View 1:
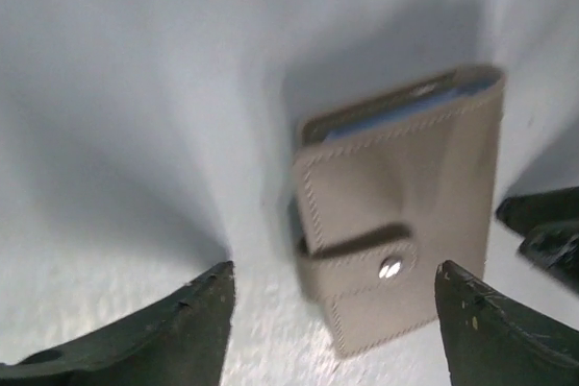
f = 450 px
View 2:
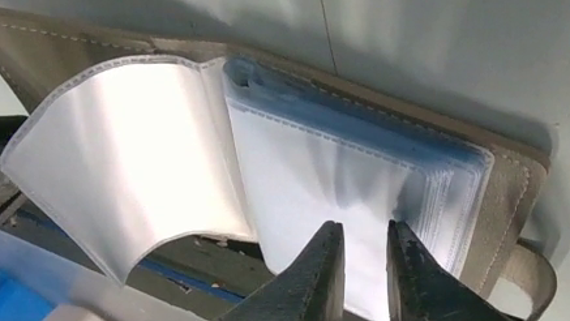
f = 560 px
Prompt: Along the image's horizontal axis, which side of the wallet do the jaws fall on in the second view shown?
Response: Right

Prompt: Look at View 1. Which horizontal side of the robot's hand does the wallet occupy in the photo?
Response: Right

